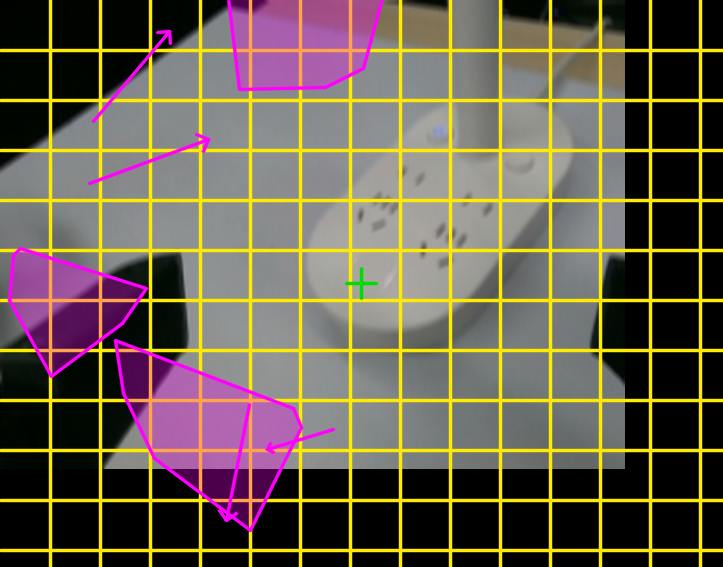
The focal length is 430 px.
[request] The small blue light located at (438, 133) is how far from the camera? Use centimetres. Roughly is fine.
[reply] 25 cm
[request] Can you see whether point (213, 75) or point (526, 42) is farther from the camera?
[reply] Point (213, 75)
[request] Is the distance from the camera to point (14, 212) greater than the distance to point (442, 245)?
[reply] Yes
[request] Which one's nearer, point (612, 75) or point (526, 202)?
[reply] Point (526, 202)
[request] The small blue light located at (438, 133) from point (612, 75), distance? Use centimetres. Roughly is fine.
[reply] 17 cm
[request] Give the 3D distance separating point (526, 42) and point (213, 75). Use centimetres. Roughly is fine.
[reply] 31 cm
